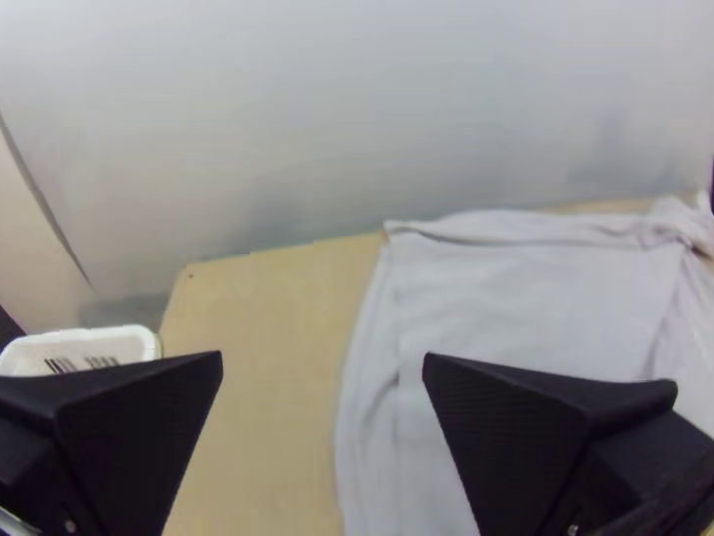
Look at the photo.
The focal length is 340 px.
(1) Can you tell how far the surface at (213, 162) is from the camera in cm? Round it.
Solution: Roughly 50 cm
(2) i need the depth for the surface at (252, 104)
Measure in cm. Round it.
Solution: Roughly 45 cm
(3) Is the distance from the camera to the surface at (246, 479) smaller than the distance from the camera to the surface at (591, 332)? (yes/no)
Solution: Yes
